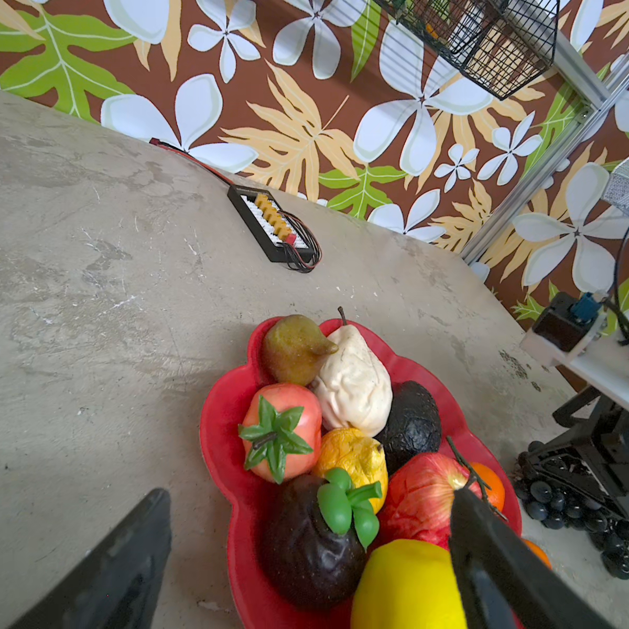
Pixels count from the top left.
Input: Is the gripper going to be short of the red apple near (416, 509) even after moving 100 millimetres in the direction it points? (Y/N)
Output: N
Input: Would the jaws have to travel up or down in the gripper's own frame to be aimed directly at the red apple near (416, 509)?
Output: down
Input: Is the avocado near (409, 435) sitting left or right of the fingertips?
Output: right
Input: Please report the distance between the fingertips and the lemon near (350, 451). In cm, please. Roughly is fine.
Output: 14 centimetres
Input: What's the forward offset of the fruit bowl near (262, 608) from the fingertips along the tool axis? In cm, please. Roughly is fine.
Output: 3 centimetres
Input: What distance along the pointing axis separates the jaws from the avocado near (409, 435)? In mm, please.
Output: 146 millimetres
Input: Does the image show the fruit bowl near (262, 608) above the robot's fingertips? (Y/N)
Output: N
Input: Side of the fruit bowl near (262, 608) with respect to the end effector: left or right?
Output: left
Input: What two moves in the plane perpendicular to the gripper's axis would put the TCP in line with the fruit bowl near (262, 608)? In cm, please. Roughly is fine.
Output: 2 centimetres to the left, 10 centimetres down
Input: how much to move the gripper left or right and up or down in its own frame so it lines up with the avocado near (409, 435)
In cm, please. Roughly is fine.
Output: 8 centimetres to the right, 12 centimetres down
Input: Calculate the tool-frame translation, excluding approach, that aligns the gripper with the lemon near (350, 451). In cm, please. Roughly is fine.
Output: 3 centimetres to the right, 9 centimetres down
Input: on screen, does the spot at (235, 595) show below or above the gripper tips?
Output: below
